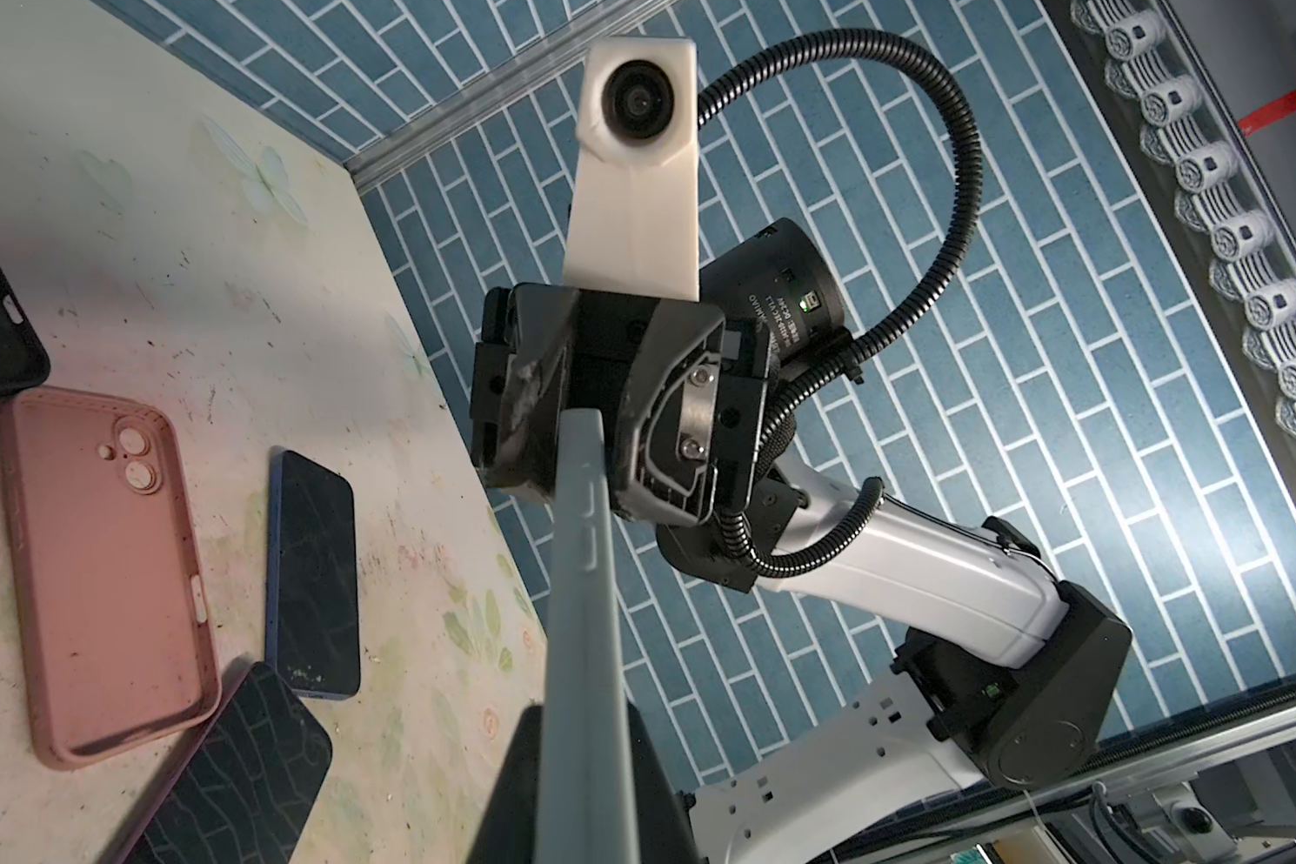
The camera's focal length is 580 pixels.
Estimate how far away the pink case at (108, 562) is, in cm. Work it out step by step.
True size ≈ 15.3 cm
Opposite edges: (88, 393), (130, 746)
Size in the image = √((130 - 88)² + (746 - 393)²) = 355 px
Depth = focal length × true size / size in the image = 580 × 15.3 / 355 = 25.0 cm
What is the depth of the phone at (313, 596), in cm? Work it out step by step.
True size ≈ 14.5 cm
Opposite edges: (313, 462), (313, 696)
Size in the image = 696 - 462 = 234 px
Depth = focal length × true size / size in the image = 580 × 14.5 / 234 = 35.9 cm
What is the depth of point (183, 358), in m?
0.36
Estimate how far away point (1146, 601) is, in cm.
67.0
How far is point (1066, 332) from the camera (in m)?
0.68
